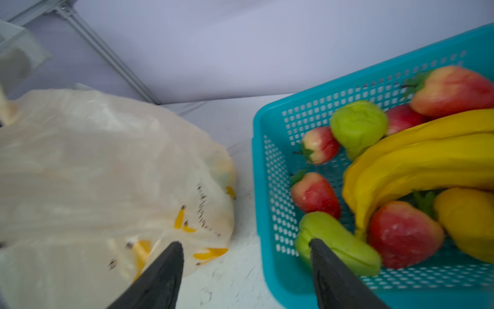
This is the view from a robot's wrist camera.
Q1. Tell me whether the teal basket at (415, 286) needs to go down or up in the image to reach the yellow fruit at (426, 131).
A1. up

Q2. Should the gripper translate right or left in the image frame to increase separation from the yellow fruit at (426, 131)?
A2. left

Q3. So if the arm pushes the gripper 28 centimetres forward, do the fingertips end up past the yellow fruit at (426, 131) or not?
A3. Yep.

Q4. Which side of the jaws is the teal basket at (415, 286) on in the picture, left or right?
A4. right

